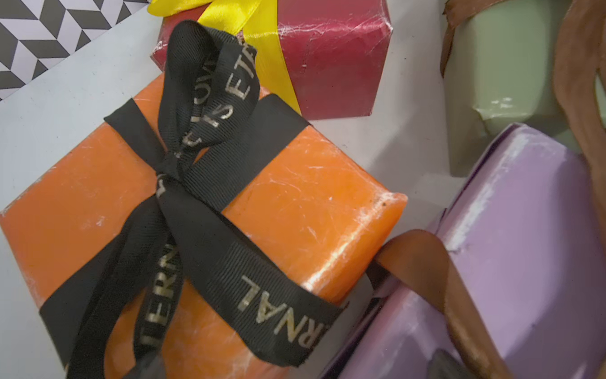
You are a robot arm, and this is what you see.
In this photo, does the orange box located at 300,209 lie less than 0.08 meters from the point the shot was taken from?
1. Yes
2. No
2. No
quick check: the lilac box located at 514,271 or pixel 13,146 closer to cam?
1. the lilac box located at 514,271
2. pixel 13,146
1. the lilac box located at 514,271
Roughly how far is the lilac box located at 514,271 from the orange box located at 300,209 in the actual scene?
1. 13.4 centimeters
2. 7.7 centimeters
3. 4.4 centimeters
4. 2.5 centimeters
2. 7.7 centimeters
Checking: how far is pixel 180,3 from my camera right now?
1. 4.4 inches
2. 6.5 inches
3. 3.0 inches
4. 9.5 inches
2. 6.5 inches
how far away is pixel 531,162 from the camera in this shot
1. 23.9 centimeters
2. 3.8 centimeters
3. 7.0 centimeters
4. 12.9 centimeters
4. 12.9 centimeters
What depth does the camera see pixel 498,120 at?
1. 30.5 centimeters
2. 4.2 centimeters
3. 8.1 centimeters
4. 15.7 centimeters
4. 15.7 centimeters
